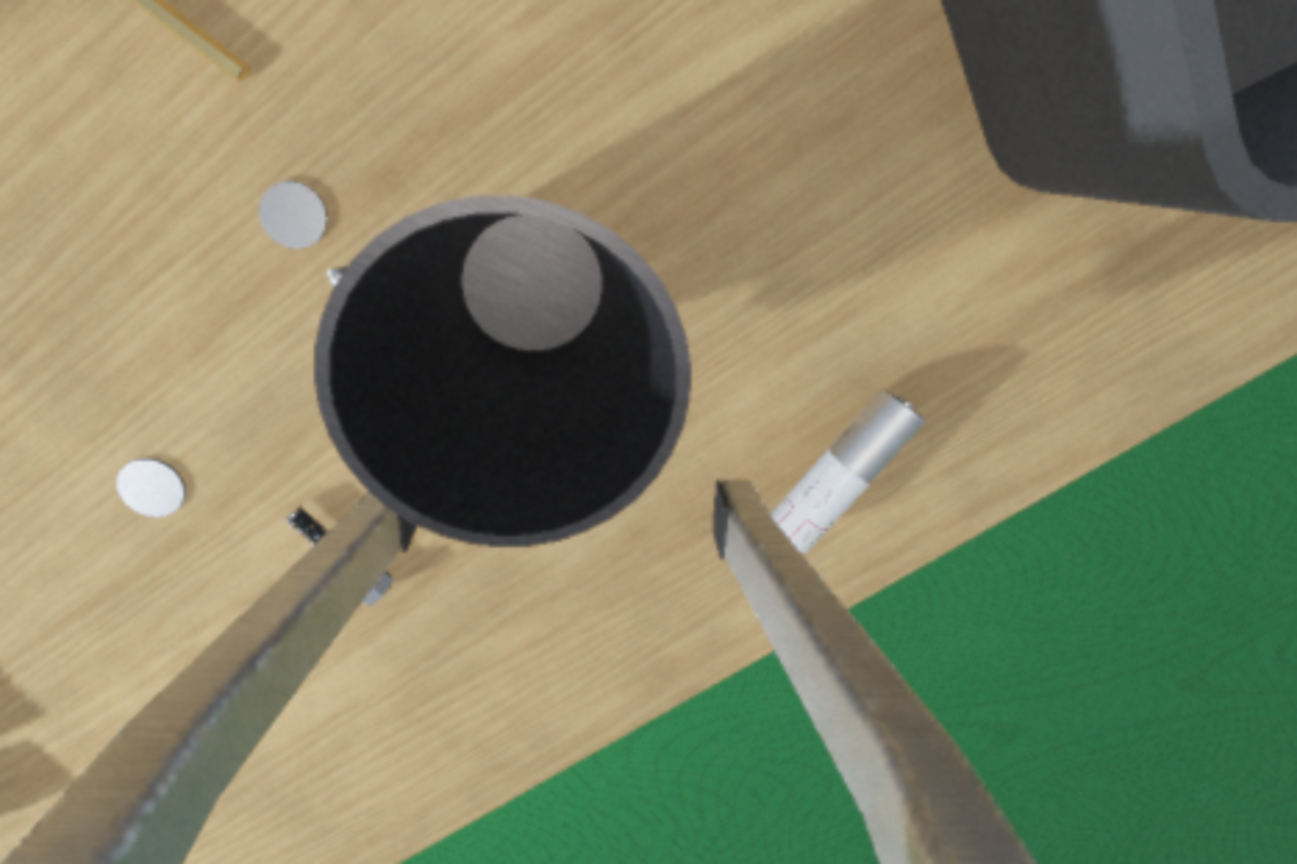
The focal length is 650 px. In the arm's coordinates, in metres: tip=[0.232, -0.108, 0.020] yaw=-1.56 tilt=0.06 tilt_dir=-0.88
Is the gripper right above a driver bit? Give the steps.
Driver bit: at (190, 31)
Spot straight below the gripper: (566, 423)
Error right in the picture ≈ -0.112 m
Error up in the picture ≈ 0.131 m
Picture right, in the arm's axes = (cos(yaw), sin(yaw)) = (cos(-1.56), sin(-1.56)) = (0.011, -1.000)
Picture up, in the arm's axes = (-sin(yaw), cos(yaw)) = (1.000, 0.011)
Move = error right × picture right + error up × picture up = -0.112 × (0.011, -1.000) + 0.131 × (1.000, 0.011) = (0.130, 0.113) m
Target = tip + move = (0.232, -0.108) + (0.130, 0.113) = (0.362, 0.005) m
Distance to move = √(0.130² + 0.113²) = 0.172 m
Lined up (within 0.02 m)? 0.172 ≥ 0.02, so no
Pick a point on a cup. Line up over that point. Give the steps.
Cup: at (501, 370)
Spot straight below the gripper: (566, 423)
Error right in the picture ≈ -0.021 m
Error up in the picture ≈ 0.030 m
Picture right, in the arm's axes = (cos(yaw), sin(yaw)) = (cos(-1.56), sin(-1.56)) = (0.011, -1.000)
Picture up, in the arm's axes = (-sin(yaw), cos(yaw)) = (1.000, 0.011)
Move = error right × picture right + error up × picture up = -0.021 × (0.011, -1.000) + 0.030 × (1.000, 0.011) = (0.030, 0.021) m
Target = tip + move = (0.232, -0.108) + (0.030, 0.021) = (0.262, -0.087) m
Distance to move = √(0.030² + 0.021²) = 0.037 m
Already lined up (within 0.02 m)? 0.037 ≥ 0.02, so no
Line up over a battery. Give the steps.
Battery: at (848, 468)
Spot straight below the gripper: (566, 423)
Error right in the picture ≈ 0.100 m
Error up in the picture ≈ -0.010 m
Picture right, in the arm's axes = (cos(yaw), sin(yaw)) = (cos(-1.56), sin(-1.56)) = (0.011, -1.000)
Picture up, in the arm's axes = (-sin(yaw), cos(yaw)) = (1.000, 0.011)
Move = error right × picture right + error up × picture up = 0.100 × (0.011, -1.000) + (-0.010) × (1.000, 0.011) = (-0.009, -0.100) m
Target = tip + move = (0.232, -0.108) + (-0.009, -0.100) = (0.223, -0.208) m
Distance to move = √((-0.009)² + (-0.100)²) = 0.100 m
Already lined up (within 0.02 m)? 0.100 ≥ 0.02, so no
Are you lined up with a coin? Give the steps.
Coin: at (293, 215)
Spot straight below the gripper: (566, 423)
Error right in the picture ≈ -0.090 m
Error up in the picture ≈ 0.077 m
Picture right, in the arm's axes = (cos(yaw), sin(yaw)) = (cos(-1.56), sin(-1.56)) = (0.011, -1.000)
Picture up, in the arm's axes = (-sin(yaw), cos(yaw)) = (1.000, 0.011)
Move = error right × picture right + error up × picture up = -0.090 × (0.011, -1.000) + 0.077 × (1.000, 0.011) = (0.076, 0.091) m
Target = tip + move = (0.232, -0.108) + (0.076, 0.091) = (0.308, -0.017) m
Distance to move = √(0.076² + 0.091²) = 0.119 m
Lined up (within 0.02 m)? 0.119 ≥ 0.02, so no
